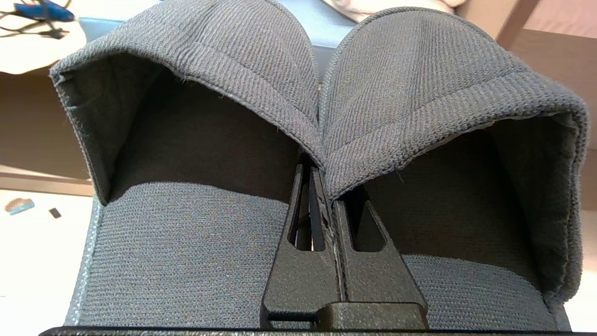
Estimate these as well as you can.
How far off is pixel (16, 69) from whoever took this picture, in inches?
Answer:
approximately 20.6 inches
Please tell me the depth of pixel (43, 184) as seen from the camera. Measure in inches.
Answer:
approximately 31.7 inches
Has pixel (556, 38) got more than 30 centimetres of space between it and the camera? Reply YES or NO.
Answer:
YES
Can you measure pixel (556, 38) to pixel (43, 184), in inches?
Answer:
approximately 48.5 inches
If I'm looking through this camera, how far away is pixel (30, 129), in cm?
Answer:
approximately 88.4 centimetres
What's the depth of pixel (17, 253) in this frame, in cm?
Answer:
approximately 70.7 centimetres
